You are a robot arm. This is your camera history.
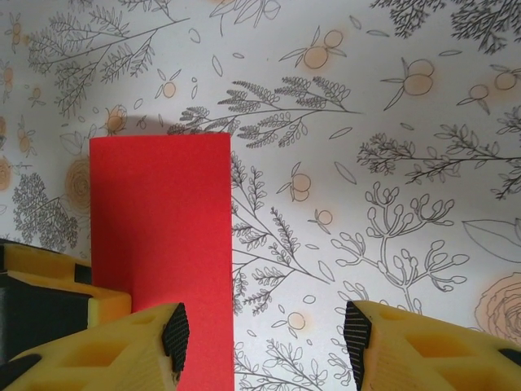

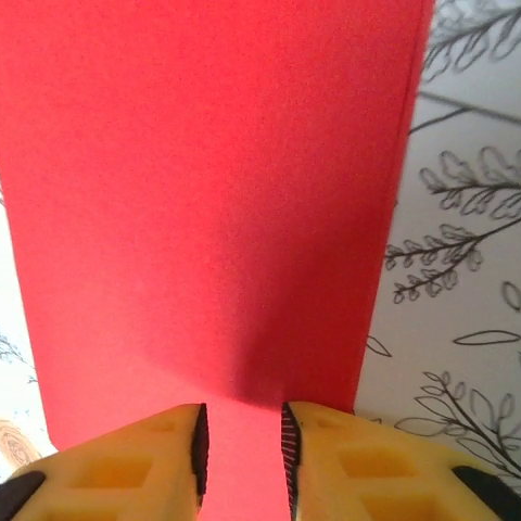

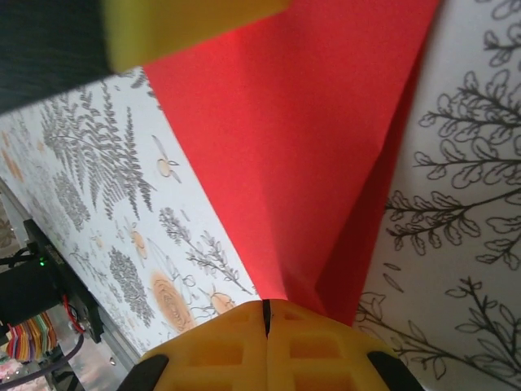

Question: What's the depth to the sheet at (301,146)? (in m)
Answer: 0.078

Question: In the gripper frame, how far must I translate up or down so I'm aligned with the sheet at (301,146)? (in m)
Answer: 0.049 up

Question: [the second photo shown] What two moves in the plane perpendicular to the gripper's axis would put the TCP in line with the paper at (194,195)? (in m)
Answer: 0.010 to the left; 0.047 up

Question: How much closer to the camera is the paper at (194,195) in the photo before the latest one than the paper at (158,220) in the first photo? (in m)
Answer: 0.093

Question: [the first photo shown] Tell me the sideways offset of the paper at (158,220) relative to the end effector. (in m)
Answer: 0.059 to the left

